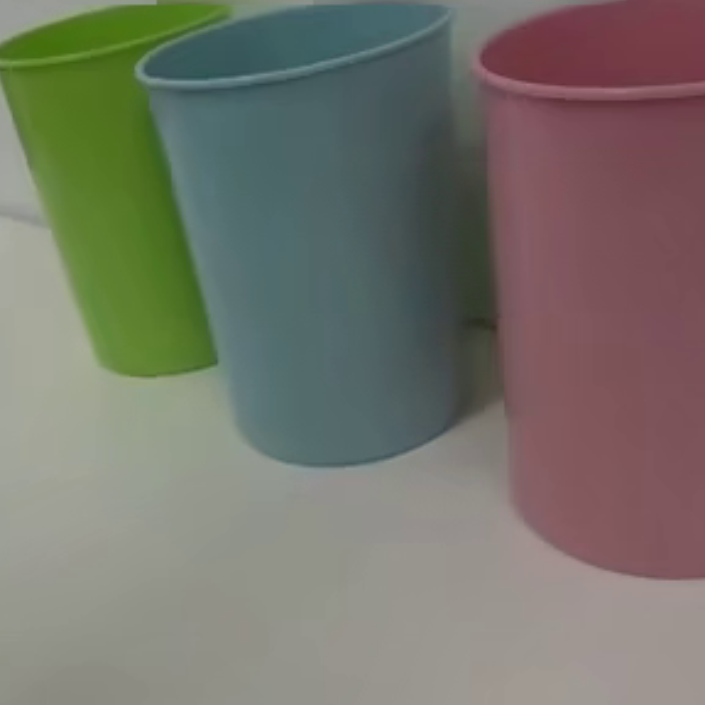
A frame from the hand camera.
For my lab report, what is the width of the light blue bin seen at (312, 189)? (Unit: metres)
I'd estimate 0.140 m.

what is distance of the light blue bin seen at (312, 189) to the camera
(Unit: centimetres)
Close to 46.5 cm.

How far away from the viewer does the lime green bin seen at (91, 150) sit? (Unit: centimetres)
It's 59.5 cm away.

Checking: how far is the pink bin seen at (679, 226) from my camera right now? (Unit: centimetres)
It's roughly 34.2 cm from the lens.

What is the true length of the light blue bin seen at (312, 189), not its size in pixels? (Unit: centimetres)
Looks like 26.6 cm.

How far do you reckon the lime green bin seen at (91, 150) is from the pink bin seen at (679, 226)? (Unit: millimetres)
It comes to 377 mm.

